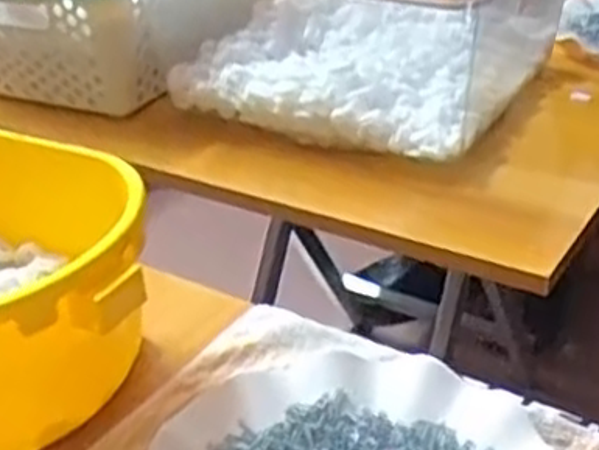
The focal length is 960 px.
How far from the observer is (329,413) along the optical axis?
1.504ft

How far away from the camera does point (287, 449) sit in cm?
44.2

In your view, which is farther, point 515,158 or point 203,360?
point 515,158

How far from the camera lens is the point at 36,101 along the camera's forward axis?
0.838m

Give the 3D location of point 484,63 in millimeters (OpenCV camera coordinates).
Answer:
(163, -142, 828)

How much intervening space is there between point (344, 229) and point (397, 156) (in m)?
0.087

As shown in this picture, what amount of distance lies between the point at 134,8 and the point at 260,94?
0.413 feet

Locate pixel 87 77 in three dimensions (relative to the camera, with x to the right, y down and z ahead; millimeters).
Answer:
(-173, -122, 796)

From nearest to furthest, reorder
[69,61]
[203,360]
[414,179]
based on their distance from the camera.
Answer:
[203,360] → [414,179] → [69,61]

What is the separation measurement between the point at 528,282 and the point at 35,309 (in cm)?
32.0

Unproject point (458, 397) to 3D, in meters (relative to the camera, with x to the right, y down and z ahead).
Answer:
(0.077, 0.083, 0.463)

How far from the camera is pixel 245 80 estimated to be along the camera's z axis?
74.6 cm

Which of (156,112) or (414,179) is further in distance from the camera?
(156,112)

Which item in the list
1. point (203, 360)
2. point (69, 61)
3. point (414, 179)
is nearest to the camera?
point (203, 360)

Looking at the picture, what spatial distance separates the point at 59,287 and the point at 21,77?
0.469 meters

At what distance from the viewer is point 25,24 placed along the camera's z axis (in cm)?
79.1

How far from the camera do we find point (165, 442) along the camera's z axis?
17.36 inches

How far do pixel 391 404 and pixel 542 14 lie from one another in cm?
53.5

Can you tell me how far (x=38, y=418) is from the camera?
452mm

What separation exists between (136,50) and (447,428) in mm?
469

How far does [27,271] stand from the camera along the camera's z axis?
0.546 meters

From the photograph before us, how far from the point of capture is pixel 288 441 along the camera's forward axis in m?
0.445
